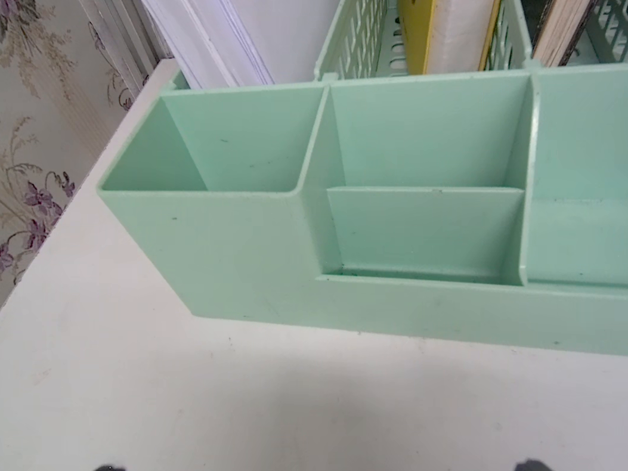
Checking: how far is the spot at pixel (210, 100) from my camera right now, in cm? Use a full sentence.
In this image, the depth of the spot at pixel (210, 100) is roughly 19.2cm.
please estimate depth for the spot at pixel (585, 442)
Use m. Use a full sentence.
Relative to the camera, the spot at pixel (585, 442) sits at a depth of 0.153m.
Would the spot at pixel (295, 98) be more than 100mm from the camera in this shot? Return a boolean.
true
